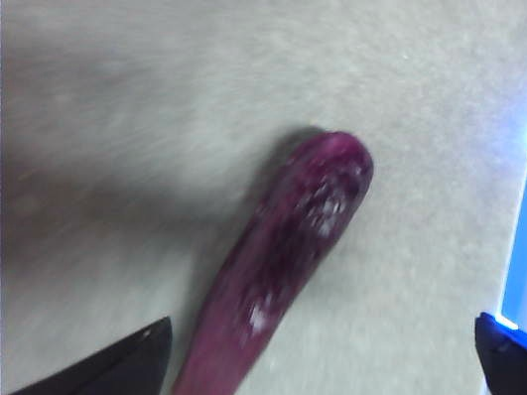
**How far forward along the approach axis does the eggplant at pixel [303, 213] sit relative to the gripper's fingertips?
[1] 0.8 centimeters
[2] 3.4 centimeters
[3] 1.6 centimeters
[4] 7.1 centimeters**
4

